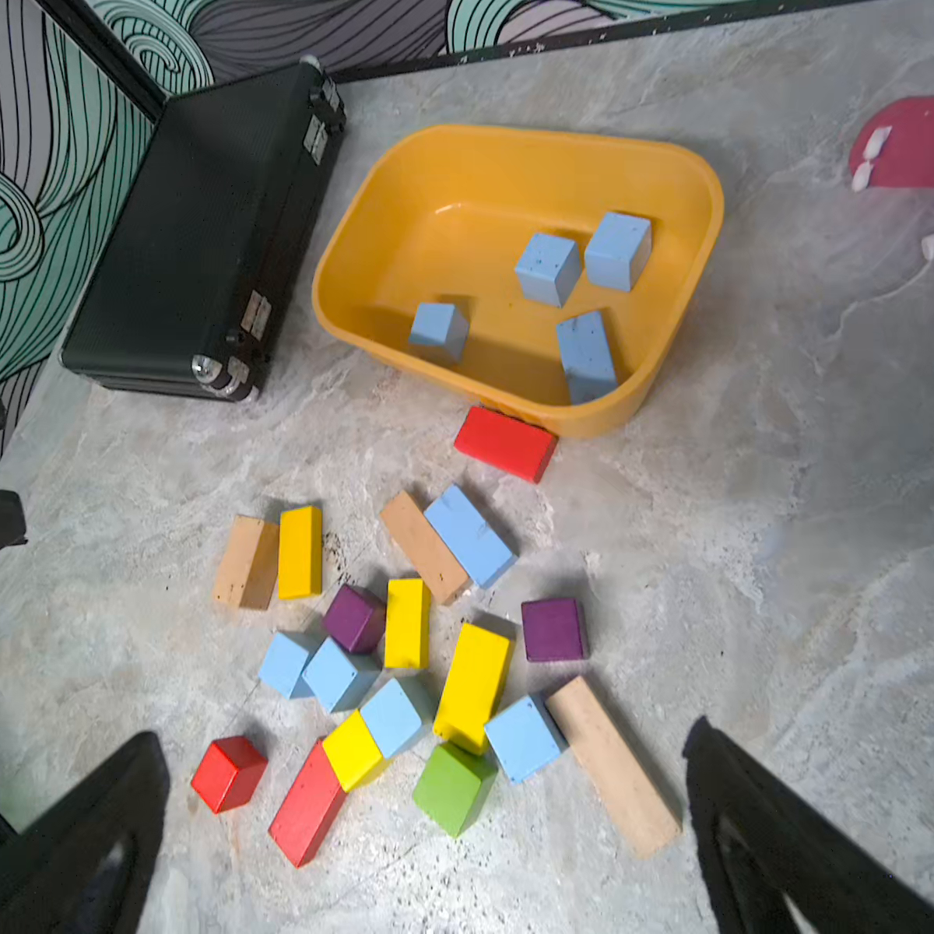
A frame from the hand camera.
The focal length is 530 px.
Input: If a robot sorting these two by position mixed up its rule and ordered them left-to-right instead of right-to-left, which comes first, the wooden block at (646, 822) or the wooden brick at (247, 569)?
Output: the wooden brick
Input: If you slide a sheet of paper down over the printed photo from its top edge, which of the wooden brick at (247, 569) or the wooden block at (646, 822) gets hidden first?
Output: the wooden brick
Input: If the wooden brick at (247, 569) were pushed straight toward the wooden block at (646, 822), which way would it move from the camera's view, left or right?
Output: right
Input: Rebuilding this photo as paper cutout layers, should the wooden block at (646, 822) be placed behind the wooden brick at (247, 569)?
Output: no
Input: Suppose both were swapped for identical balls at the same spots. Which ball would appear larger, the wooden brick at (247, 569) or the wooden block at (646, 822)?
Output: the wooden block
